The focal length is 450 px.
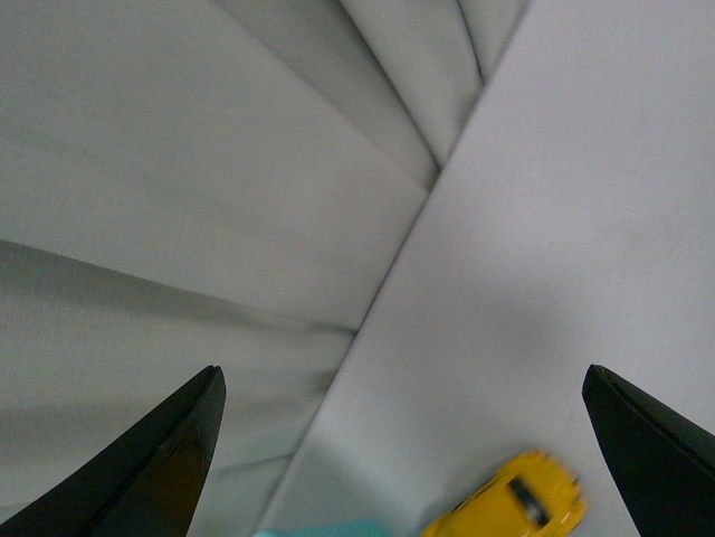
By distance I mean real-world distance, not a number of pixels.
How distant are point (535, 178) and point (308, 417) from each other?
0.25 m

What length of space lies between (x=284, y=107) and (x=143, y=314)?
0.11 m

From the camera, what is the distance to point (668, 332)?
24.8 cm

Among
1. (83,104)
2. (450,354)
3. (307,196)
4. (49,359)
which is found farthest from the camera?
(450,354)

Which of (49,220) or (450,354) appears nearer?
(49,220)

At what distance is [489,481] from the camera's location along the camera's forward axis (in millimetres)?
266

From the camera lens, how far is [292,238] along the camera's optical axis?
23.6 centimetres

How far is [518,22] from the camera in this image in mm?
326

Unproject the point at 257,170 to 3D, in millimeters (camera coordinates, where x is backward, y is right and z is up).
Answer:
(-196, -44, 46)

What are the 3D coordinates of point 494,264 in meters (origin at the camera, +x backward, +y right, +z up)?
(-0.308, 0.095, 0.007)

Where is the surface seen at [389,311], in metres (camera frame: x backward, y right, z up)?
(-0.347, 0.025, -0.028)

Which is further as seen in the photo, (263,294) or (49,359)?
(263,294)

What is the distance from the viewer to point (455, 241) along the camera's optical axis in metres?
0.33

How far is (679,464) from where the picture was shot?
0.07m

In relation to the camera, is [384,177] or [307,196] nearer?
[307,196]

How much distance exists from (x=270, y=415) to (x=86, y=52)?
243mm

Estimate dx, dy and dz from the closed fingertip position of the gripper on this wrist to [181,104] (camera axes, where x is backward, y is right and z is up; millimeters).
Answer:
(-54, -71, 81)

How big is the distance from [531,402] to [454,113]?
0.681 feet

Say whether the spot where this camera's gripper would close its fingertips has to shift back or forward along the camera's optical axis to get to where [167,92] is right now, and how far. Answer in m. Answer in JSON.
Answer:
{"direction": "forward", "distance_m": 0.049}

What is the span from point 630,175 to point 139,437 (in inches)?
11.72

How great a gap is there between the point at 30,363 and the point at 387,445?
23.6cm

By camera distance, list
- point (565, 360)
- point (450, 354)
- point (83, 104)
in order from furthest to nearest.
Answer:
point (450, 354) → point (565, 360) → point (83, 104)

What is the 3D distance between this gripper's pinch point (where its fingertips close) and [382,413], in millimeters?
248

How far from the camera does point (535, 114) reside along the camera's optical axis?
1.012 feet

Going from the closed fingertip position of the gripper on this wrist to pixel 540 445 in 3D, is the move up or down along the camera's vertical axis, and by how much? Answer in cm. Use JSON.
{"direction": "down", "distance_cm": 8.3}

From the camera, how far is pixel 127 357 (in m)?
0.20

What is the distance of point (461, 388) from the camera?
0.30 metres
